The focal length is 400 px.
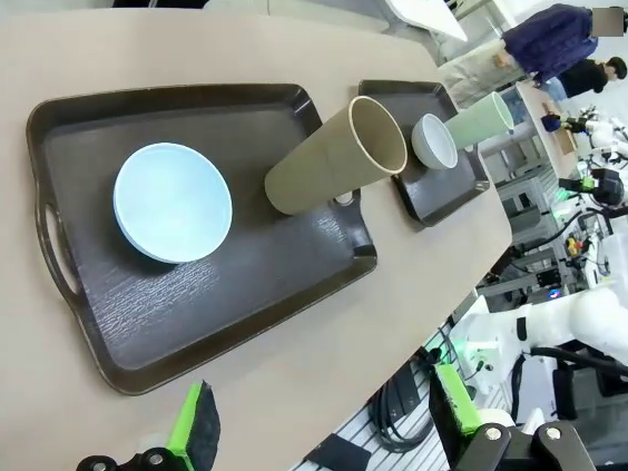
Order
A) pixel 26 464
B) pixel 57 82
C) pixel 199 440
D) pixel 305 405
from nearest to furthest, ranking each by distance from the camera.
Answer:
1. pixel 199 440
2. pixel 26 464
3. pixel 57 82
4. pixel 305 405

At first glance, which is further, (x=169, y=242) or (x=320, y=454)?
(x=320, y=454)

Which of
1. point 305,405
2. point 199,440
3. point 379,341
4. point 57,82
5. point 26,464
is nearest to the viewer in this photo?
point 199,440

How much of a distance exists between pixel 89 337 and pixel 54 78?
0.879 ft

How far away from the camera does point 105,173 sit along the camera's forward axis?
36.5 cm

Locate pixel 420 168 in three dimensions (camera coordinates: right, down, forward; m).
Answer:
(0.230, -0.144, 0.845)

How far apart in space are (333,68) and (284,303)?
0.482 m

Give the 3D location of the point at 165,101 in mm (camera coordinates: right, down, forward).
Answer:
(-171, -154, 427)

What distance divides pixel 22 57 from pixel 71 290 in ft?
0.828

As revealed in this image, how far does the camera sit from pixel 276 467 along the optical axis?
42.4 cm

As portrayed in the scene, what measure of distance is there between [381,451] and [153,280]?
656mm

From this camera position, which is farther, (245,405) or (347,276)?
(347,276)

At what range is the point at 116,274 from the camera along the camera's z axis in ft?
1.143

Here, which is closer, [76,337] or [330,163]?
[76,337]

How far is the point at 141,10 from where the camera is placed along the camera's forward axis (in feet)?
1.455

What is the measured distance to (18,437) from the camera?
242 mm

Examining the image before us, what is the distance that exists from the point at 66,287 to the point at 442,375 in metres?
0.326

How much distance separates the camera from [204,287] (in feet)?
1.364

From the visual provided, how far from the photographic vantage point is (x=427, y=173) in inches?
33.89

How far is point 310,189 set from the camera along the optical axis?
0.456 meters

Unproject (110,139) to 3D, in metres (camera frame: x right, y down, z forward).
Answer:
(-0.211, -0.100, 0.376)

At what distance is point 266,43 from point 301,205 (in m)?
0.305

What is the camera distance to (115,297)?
0.342 m
